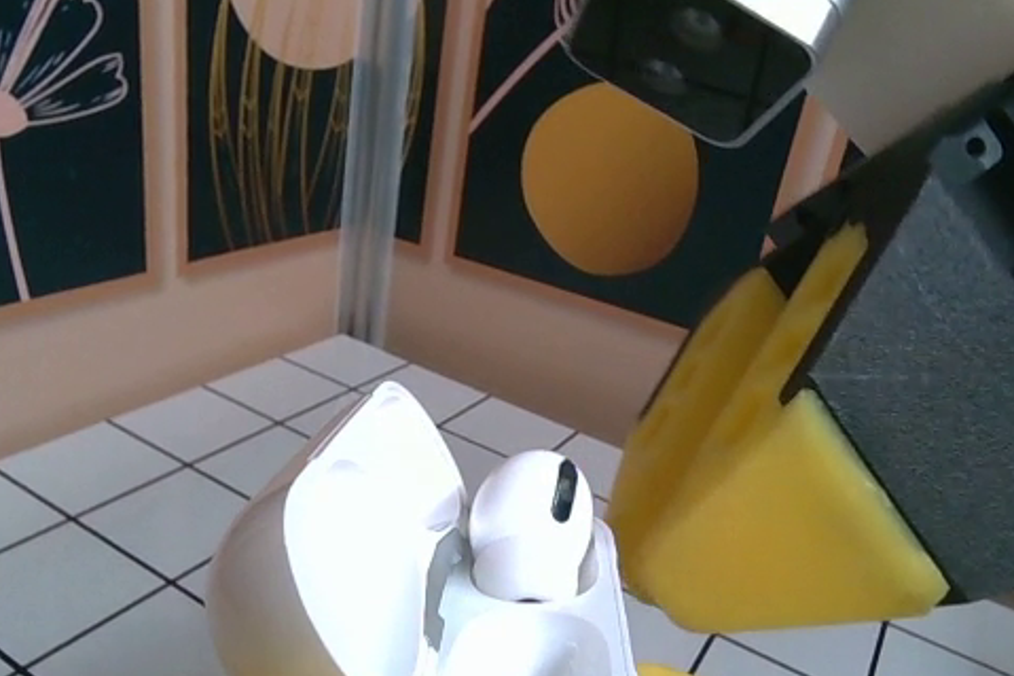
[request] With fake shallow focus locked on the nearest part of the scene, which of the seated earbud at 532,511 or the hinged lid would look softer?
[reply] The seated earbud.
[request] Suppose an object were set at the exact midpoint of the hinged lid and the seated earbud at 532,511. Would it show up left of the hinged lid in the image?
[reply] No.
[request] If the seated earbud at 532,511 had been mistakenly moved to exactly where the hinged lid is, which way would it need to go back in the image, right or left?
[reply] Right.
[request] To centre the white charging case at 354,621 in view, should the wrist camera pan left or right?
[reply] Left.
